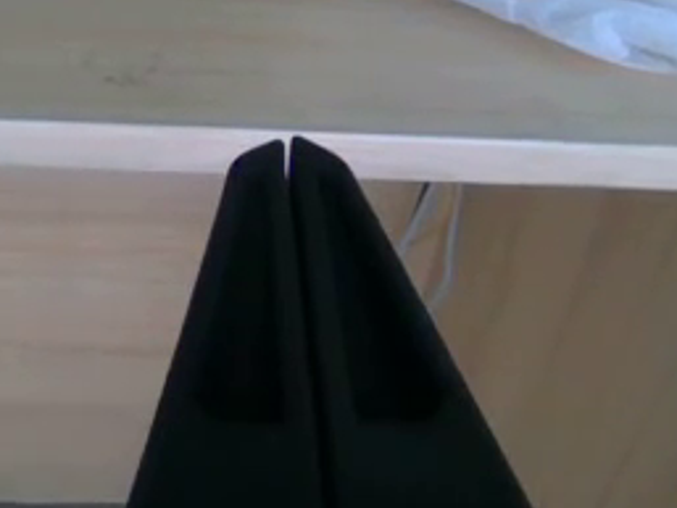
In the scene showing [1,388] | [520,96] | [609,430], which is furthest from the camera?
[1,388]

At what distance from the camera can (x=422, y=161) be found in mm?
298

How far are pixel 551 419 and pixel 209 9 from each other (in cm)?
45.6

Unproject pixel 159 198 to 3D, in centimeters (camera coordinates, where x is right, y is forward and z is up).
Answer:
(-18.1, 83.2, 5.4)

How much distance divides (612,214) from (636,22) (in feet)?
0.86

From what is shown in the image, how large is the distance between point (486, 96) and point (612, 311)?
319 mm

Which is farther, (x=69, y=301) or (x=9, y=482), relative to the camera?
(x=9, y=482)

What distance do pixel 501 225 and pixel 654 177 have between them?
1.407 feet

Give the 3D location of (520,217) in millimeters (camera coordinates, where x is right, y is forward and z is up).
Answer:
(143, 715, 30)

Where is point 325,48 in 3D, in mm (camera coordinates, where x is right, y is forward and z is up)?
(-6, 330, 80)

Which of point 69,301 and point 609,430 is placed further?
point 69,301

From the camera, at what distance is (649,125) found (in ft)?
1.04

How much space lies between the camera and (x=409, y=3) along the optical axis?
0.37 metres

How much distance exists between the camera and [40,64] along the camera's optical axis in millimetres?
293

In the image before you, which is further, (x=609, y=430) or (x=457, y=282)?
(x=457, y=282)

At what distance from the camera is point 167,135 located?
276 mm

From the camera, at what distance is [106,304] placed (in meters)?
0.92

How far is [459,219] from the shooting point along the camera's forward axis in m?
0.81

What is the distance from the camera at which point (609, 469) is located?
60.3 cm

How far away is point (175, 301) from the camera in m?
0.93

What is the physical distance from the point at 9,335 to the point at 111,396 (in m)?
0.16

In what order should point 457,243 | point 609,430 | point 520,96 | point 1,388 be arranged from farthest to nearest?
point 1,388, point 457,243, point 609,430, point 520,96

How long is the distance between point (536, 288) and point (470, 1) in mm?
366
